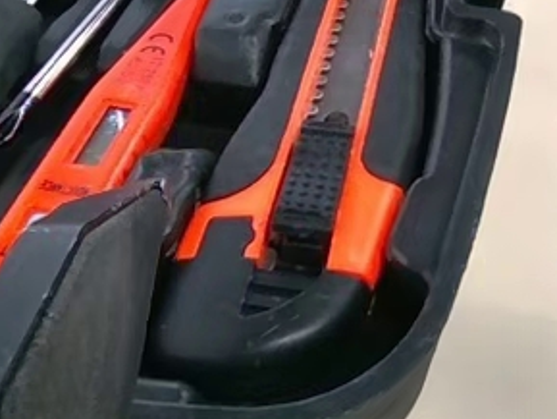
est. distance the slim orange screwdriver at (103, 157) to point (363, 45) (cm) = 6.2
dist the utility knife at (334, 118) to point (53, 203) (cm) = 5.7
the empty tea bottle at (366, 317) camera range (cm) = not found
